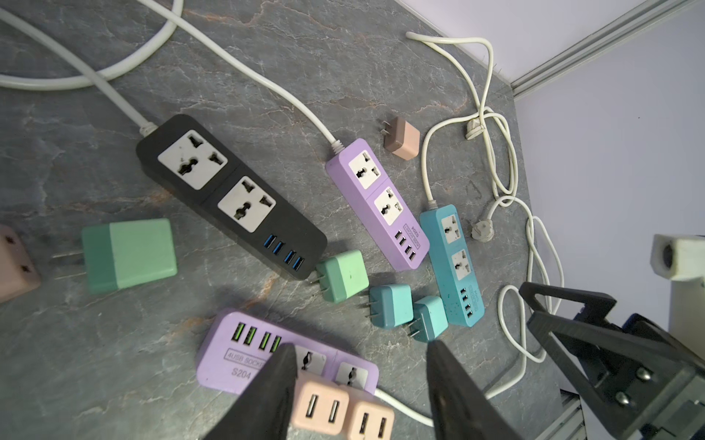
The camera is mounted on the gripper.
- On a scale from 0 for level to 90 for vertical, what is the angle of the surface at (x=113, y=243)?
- approximately 0 degrees
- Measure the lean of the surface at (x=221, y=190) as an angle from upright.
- approximately 89 degrees
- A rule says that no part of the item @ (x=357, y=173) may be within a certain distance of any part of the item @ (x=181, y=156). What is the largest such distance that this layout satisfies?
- approximately 6.0 centimeters
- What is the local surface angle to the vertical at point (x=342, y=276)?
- approximately 89 degrees
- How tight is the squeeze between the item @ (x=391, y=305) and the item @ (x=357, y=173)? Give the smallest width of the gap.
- approximately 1.6 centimeters
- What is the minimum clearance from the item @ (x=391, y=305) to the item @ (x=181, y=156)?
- approximately 8.2 centimeters
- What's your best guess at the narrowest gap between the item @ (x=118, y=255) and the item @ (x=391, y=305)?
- approximately 18.7 centimeters
